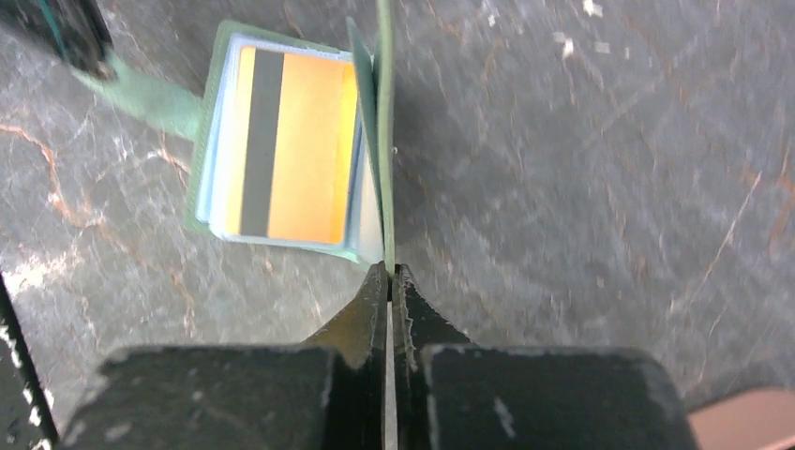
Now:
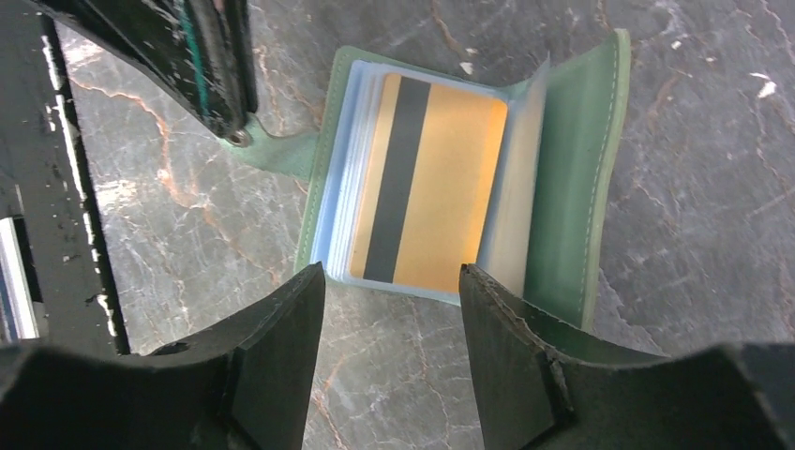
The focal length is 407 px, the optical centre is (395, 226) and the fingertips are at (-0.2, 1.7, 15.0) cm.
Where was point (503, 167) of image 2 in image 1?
[360, 128]
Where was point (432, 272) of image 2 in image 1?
[305, 227]
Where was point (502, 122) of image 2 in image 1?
[353, 83]
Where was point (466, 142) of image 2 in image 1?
[323, 103]
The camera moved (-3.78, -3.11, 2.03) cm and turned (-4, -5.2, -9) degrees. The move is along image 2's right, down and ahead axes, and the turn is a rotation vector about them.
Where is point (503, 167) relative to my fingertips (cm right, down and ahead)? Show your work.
Same point in image 1: (360, 128)
Lens distortion: small
Without the rotation = (360, 128) rotated by (4, 5.2, 9) degrees = (415, 96)
Disparity in x = 415 − 503 = -88 px
Pixels from centre = 415 − 395 = 20 px
Depth = (focal length × move right − pixels from centre × move ahead) ÷ disparity = (407 × (-3.78) − 20 × 2.03) ÷ (-88) = (-1538.46 − 40.6) ÷ (-88) = -1579.06 ÷ (-88) = 17.9 cm
Right of the camera = (x − centre x) × depth ÷ focal length = (503 − 395) × 17.9 ÷ 407 = 4.7 cm
Down from the camera = (y − centre y) × depth ÷ focal length = (167 − 226) × 17.9 ÷ 407 = -2.6 cm
From the fingertips = (right, down, depth) − fingertips = (4.7, -2.6, 17.9) − (-0.2, 1.7, 15.0) = (4.9, -4.3, 2.9) cm
If I closed now, would that point be between the fingertips? no
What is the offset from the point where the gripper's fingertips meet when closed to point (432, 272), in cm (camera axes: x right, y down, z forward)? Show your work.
Same point in image 1: (305, 227)
Lens distortion: small
Without the rotation = (305, 227) rotated by (4, 5.2, 9) degrees = (346, 188)
Disparity in x = 346 − 432 = -86 px
Pixels from centre = 346 − 395 = -49 px
Depth = (focal length × move right − pixels from centre × move ahead) ÷ disparity = (407 × (-3.78) − (-49) × 2.03) ÷ (-86) = (-1538.46 − (-99.47)) ÷ (-86) = -1438.99 ÷ (-86) = 16.7 cm
Right of the camera = (x − centre x) × depth ÷ focal length = (432 − 395) × 16.7 ÷ 407 = 1.5 cm
Down from the camera = (y − centre y) × depth ÷ focal length = (272 − 226) × 16.7 ÷ 407 = 1.9 cm
From the fingertips = (right, down, depth) − fingertips = (1.5, 1.9, 16.7) − (-0.2, 1.7, 15.0) = (1.7, 0.2, 1.7) cm
If I closed now, would that point be between the fingertips? maybe
